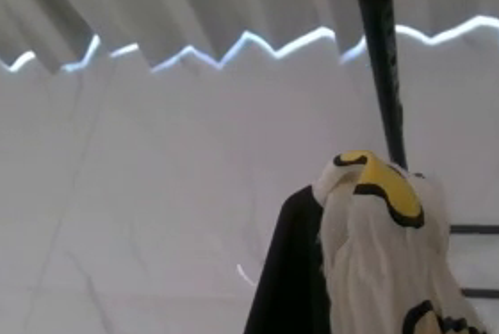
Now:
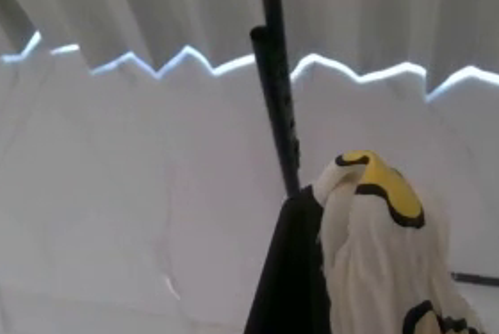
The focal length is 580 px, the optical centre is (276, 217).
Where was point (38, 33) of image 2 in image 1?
[97, 37]
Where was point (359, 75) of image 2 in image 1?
[429, 37]
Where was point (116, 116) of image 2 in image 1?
[186, 111]
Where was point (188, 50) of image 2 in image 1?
[247, 36]
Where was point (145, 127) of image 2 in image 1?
[216, 118]
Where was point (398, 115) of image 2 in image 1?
[477, 71]
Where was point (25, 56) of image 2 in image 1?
[87, 62]
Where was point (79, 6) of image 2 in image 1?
[137, 4]
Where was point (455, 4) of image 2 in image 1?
out of view
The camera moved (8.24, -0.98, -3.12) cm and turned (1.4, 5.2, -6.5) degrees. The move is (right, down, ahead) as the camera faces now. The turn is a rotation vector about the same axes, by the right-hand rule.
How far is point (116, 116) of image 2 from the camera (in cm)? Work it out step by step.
Same point in image 1: (186, 111)
Lens distortion: small
Without the rotation = (186, 111) rotated by (-1.4, -5.2, 6.5) degrees = (144, 111)
Disparity in x = 144 − 116 = 28 px
Pixels from centre = 144 − 276 = -132 px
Depth = (focal length × move right − pixels from centre × move ahead) / disparity = (580 × 8.24 − (-132) × (-3.12)) / 28 = (4779.2 − 411.84) / 28 = 4367.36 / 28 = 156.0 cm
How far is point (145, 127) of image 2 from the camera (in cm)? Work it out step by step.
Same point in image 1: (216, 118)
Lens distortion: small
Without the rotation = (216, 118) rotated by (-1.4, -5.2, 6.5) degrees = (174, 122)
Disparity in x = 174 − 145 = 29 px
Pixels from centre = 174 − 276 = -102 px
Depth = (focal length × move right − pixels from centre × move ahead) / disparity = (580 × 8.24 − (-102) × (-3.12)) / 29 = (4779.2 − 318.24) / 29 = 4460.96 / 29 = 153.8 cm
